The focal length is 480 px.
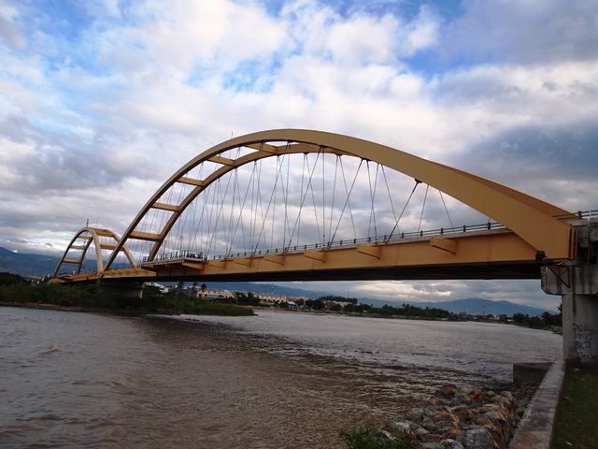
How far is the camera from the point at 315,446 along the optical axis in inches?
384

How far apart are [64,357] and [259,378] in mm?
8447

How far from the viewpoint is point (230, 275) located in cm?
4212

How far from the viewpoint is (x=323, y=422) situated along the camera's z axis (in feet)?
38.8

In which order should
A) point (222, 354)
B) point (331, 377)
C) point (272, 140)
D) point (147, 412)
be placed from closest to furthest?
point (147, 412) < point (331, 377) < point (222, 354) < point (272, 140)

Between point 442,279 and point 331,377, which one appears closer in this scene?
point 331,377

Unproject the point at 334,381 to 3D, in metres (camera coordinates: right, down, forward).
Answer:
(1.34, 6.01, 18.50)

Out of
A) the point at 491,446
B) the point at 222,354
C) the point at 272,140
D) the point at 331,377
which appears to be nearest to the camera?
the point at 491,446

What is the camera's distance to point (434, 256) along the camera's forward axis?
22.2m

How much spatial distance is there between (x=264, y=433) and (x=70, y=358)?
41.9 feet

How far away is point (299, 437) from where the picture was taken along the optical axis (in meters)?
10.4

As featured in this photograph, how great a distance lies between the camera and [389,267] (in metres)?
24.5

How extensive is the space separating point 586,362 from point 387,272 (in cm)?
1290

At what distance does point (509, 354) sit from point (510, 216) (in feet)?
73.6

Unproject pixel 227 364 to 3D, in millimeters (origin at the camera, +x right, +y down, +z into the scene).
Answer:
(-3211, 6276, 21656)

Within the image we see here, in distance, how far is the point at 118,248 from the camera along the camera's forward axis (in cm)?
6762

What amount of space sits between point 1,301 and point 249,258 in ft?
132

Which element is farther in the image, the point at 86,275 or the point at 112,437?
the point at 86,275

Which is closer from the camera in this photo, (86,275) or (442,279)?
(442,279)

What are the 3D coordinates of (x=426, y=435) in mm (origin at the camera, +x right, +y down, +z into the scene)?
(2402, 3968, 9078)

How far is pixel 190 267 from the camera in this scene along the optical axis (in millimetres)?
45344

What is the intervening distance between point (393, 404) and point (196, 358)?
1162 cm

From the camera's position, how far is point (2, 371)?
51.7 ft
